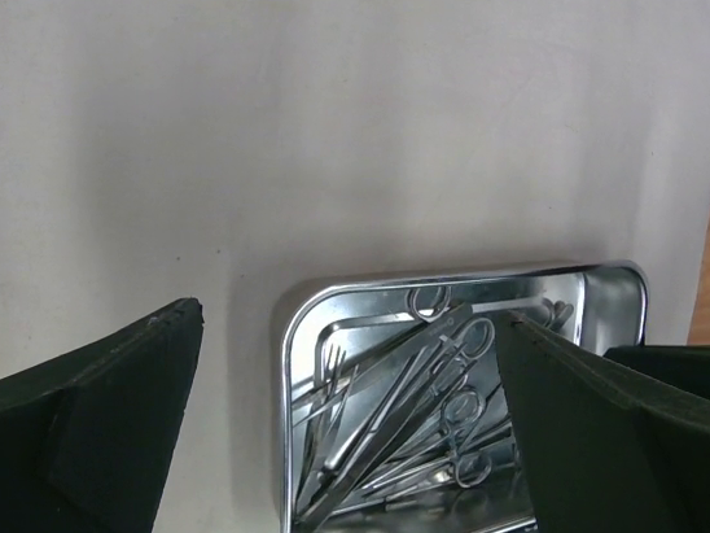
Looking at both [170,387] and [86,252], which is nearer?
[170,387]

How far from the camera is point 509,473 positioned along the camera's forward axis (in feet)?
1.153

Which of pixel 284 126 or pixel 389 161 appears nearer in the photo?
pixel 284 126

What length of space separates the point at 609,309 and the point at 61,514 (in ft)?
1.118

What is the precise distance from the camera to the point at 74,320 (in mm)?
225

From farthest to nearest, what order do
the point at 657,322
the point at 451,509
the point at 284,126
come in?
the point at 657,322, the point at 451,509, the point at 284,126

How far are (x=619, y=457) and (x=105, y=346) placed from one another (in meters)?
0.098

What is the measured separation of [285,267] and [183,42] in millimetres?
116

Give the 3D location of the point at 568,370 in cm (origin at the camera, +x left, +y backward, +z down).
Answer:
(-4.2, -10.0, 2.0)

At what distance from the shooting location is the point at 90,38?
20.7 cm

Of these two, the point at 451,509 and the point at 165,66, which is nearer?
the point at 165,66

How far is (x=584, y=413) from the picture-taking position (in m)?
0.094

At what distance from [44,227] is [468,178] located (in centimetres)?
22.0

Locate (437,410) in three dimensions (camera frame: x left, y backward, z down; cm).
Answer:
(-5.1, -31.8, 9.0)

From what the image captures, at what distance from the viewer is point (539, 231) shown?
32.8 cm

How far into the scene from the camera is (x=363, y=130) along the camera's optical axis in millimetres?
266

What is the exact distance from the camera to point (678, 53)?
0.352 m

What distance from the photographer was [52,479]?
0.077m

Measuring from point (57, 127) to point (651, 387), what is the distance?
22.8cm

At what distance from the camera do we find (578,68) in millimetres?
318

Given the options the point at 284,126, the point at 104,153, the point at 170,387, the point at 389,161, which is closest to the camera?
the point at 170,387

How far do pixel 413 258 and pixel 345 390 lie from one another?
8.5 cm

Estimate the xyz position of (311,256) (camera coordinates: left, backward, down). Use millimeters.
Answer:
(23, -266, -6)
